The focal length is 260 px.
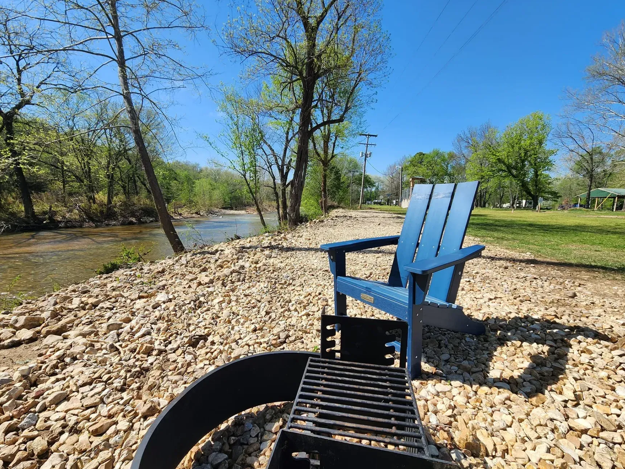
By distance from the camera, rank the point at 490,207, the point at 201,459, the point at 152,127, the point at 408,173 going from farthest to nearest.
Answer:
the point at 490,207 > the point at 408,173 > the point at 152,127 > the point at 201,459

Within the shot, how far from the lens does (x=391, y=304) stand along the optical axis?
1786mm

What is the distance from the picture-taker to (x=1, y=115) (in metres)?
9.53

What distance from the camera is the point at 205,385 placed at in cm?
133

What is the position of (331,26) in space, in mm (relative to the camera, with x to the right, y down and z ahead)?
(536, -5897, 7418)

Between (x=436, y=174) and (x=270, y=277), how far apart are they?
34539 millimetres

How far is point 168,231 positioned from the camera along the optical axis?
591 centimetres

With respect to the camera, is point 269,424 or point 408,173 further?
point 408,173

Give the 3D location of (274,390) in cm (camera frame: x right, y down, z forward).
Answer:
(-24, 98, 159)

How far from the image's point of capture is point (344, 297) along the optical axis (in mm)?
2331

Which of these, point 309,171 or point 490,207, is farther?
point 490,207

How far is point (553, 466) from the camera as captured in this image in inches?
44.1

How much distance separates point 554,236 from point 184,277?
30.9ft

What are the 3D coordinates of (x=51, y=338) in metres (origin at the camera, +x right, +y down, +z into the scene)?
(-2.29, 0.91, 2.19)

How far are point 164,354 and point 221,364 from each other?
0.52 m

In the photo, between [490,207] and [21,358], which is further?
[490,207]

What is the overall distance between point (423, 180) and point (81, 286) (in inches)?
1364

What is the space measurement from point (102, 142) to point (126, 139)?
1.49 meters

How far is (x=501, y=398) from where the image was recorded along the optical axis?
1.51m

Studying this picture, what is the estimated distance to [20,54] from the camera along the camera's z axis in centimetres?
437

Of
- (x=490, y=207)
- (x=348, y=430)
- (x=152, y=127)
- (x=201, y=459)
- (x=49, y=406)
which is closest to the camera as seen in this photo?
(x=348, y=430)

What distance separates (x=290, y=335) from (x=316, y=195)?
19.5m

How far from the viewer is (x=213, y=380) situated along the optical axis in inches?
53.8
